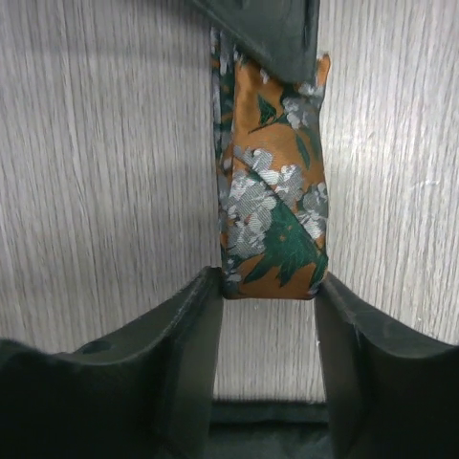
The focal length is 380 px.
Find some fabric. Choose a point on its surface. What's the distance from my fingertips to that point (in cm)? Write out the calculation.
Where the fingertips would meet: pixel (267, 277), depth ≈ 14.9 cm
Fabric: pixel (270, 166), depth ≈ 12.5 cm
Ahead = object depth − fingertip depth = 12.5 − 14.9 = -2.4 cm
Right of the fingertips ≈ 0.1 cm
Down from the fingertips ≈ -4.0 cm
Distance = √(ahead² + right² + down²) = √((-2.4)² + 0.1² + (-4.0)²) = 4.7 cm
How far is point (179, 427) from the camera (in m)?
0.08
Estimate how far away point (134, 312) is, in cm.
17.3
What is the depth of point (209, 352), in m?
0.11
